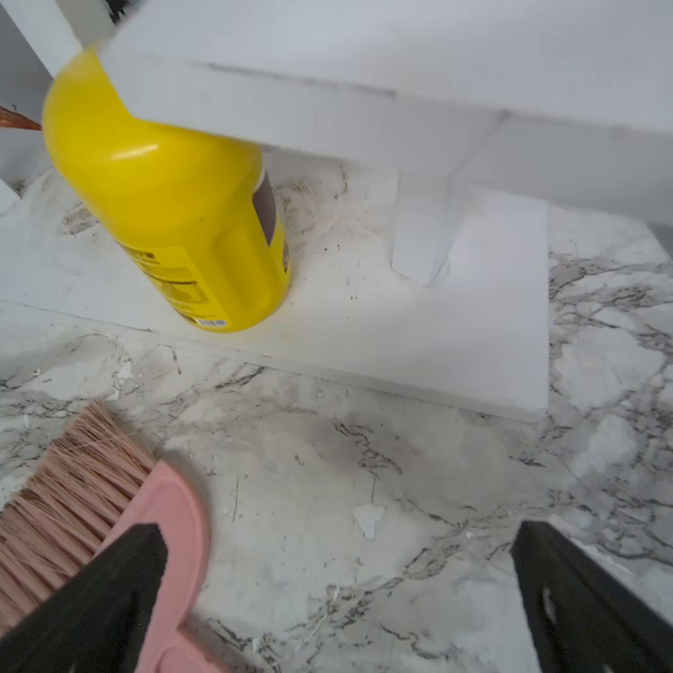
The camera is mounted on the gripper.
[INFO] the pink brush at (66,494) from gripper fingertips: 16.5 centimetres
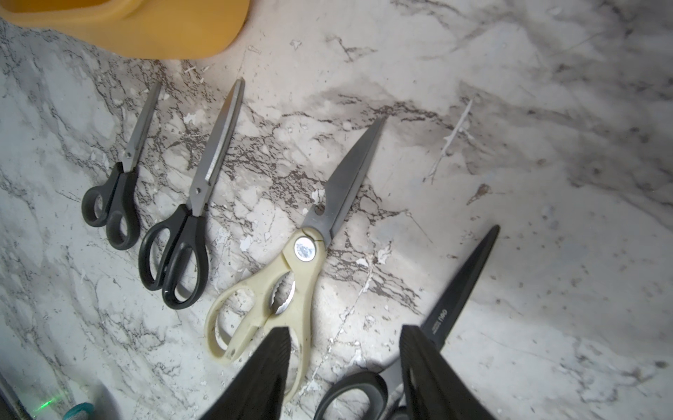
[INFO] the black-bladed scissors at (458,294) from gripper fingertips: 7.2 centimetres
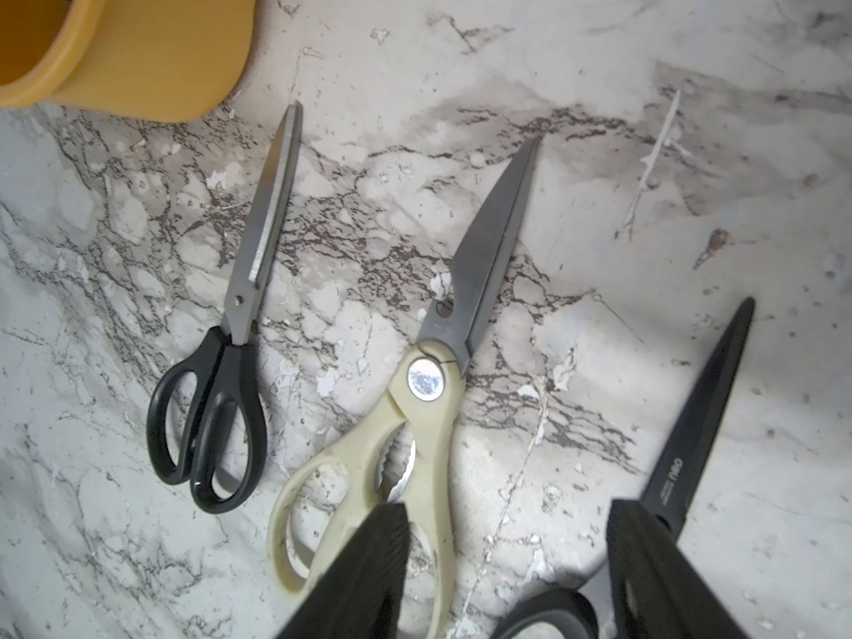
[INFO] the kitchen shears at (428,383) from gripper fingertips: 6.3 centimetres
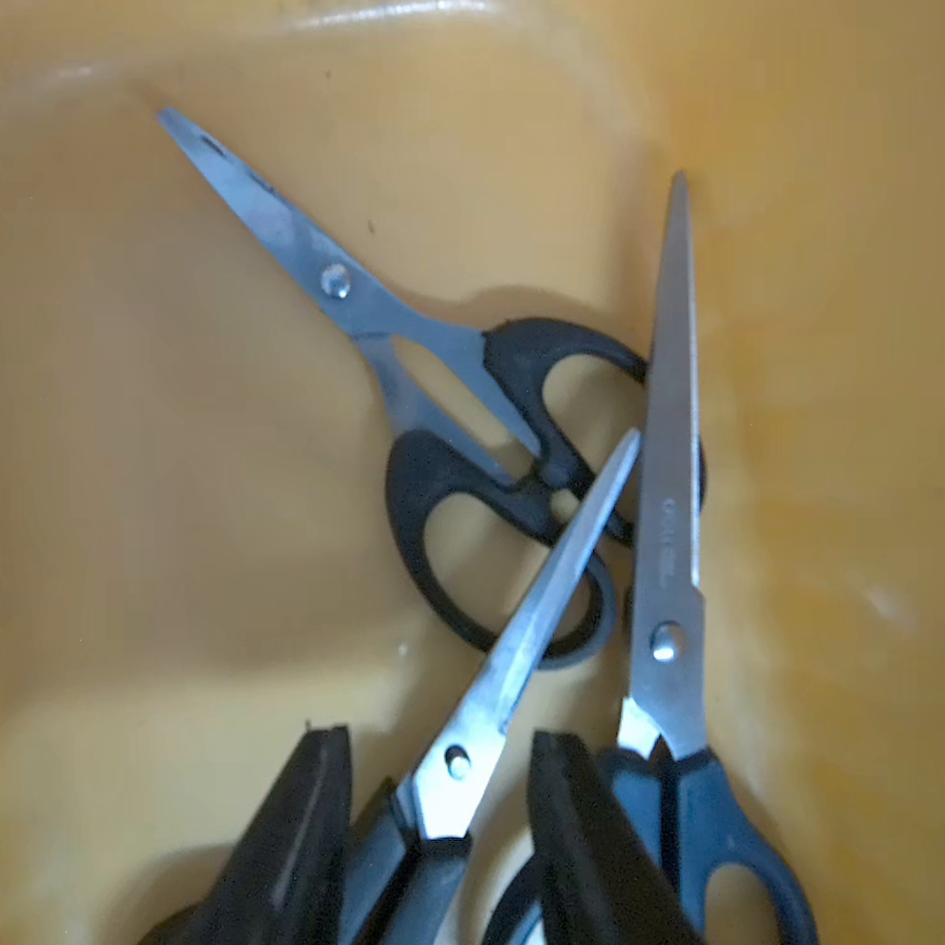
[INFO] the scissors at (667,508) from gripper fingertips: 5.7 centimetres
